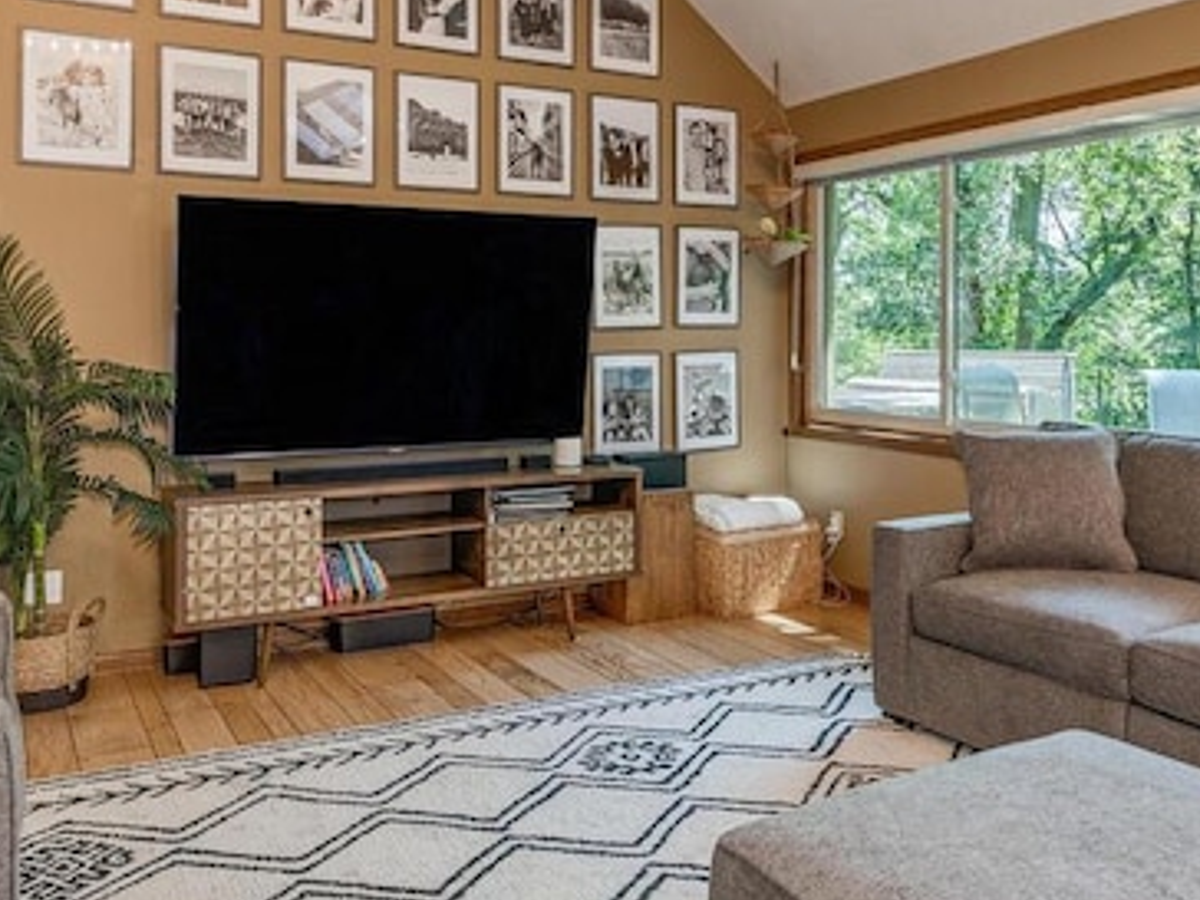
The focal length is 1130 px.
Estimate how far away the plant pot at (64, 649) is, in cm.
340.2
